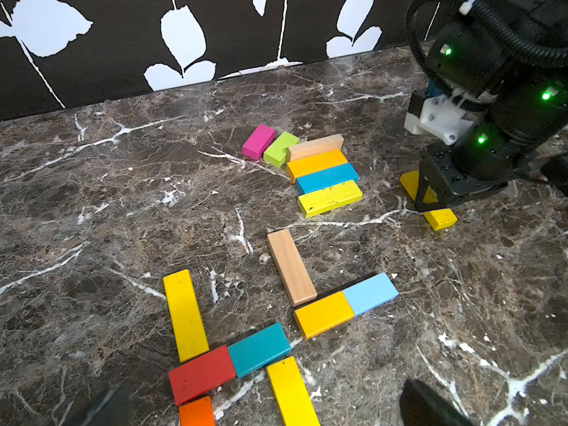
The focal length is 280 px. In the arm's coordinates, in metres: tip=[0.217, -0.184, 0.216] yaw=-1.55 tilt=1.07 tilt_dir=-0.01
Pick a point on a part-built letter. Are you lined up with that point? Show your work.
Part-built letter: pixel (260, 347)
Spot straight below the gripper: (248, 421)
Offset right in the picture ≈ 0.009 m
Offset up in the picture ≈ 0.058 m
Picture right, in the arm's axes = (cos(yaw), sin(yaw)) = (cos(-1.55), sin(-1.55)) = (0.021, -1.000)
Picture up, in the arm's axes = (-sin(yaw), cos(yaw)) = (1.000, 0.021)
Move = offset right × picture right + offset up × picture up = 0.009 × (0.021, -1.000) + 0.058 × (1.000, 0.021) = (0.058, -0.008) m
Target = tip + move = (0.217, -0.184) + (0.058, -0.008) = (0.275, -0.192) m
Length of the move = √(0.058² + (-0.008)²) = 0.059 m
Lined up (within 0.02 m)? 0.059 ≥ 0.02, so no
